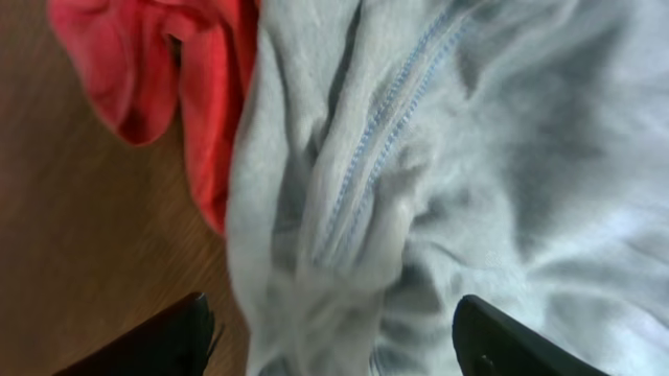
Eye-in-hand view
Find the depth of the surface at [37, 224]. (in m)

0.161 meters.

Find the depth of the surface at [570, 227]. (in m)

0.102 meters.

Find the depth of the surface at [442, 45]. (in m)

0.093 meters.

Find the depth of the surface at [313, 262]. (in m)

0.112 meters.

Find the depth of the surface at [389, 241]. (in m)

0.107 meters.

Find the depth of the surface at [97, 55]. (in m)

0.132 meters.

